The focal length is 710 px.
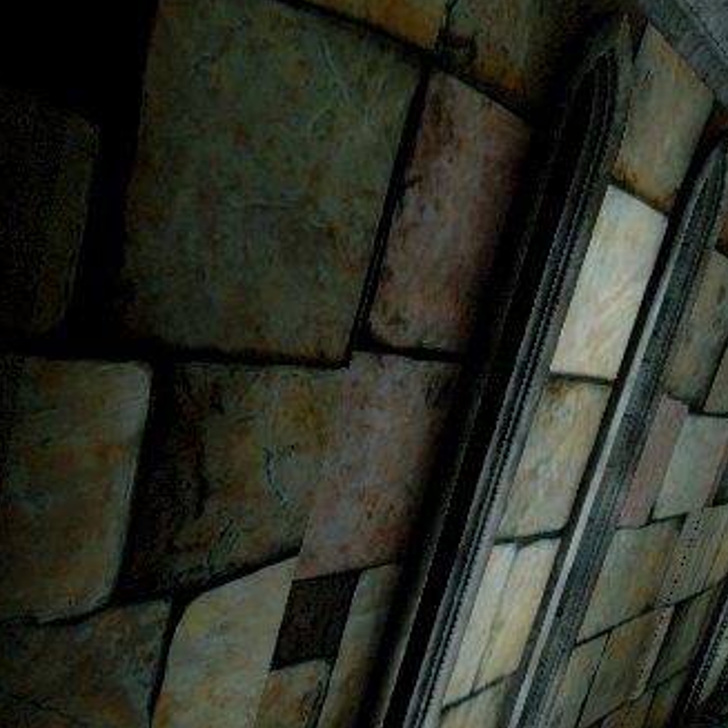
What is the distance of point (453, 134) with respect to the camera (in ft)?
5.60

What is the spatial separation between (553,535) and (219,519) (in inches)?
60.9

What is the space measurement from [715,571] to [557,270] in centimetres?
337

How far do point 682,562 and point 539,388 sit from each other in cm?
240

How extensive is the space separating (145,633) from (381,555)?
2.20 feet

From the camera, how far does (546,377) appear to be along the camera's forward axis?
223 cm

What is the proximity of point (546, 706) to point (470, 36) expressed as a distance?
9.00ft

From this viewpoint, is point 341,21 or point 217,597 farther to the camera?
point 217,597

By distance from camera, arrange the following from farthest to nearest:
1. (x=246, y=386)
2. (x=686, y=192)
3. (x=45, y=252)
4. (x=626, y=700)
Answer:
(x=626, y=700) → (x=686, y=192) → (x=246, y=386) → (x=45, y=252)

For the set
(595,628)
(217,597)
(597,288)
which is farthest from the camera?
(595,628)

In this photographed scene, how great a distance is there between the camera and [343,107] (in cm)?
152

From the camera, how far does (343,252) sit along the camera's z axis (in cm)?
161

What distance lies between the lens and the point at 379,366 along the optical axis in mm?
1764

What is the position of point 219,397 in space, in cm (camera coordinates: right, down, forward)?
(-30, 8, 153)

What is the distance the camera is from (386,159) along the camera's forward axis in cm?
160

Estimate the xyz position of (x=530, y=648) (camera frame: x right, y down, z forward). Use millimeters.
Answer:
(686, 1169, 2794)

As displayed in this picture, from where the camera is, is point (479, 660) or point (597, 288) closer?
point (597, 288)

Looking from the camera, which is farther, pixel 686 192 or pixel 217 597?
pixel 686 192

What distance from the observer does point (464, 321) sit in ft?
6.36

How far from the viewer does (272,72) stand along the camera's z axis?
55.7 inches

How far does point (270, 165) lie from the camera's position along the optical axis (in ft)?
4.80

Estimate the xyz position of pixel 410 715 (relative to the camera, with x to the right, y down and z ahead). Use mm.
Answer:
(164, 1208, 2359)

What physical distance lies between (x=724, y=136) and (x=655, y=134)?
45 centimetres
